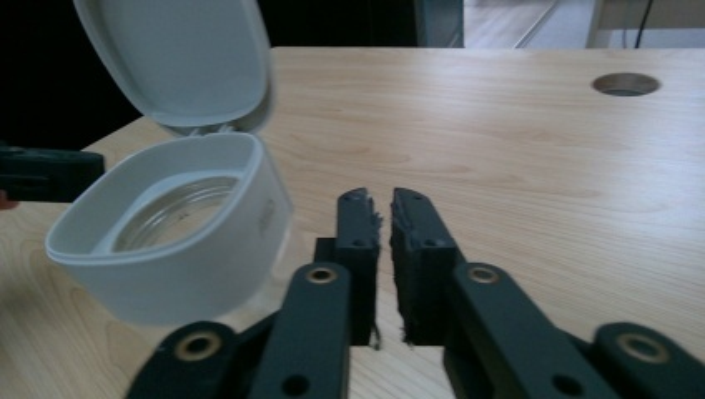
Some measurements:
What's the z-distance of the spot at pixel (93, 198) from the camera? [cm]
15
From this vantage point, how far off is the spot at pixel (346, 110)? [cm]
39
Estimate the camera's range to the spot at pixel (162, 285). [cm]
12
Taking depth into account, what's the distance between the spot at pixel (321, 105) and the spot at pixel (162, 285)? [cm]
33
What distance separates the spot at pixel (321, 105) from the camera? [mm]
413
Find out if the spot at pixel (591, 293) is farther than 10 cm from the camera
Yes.
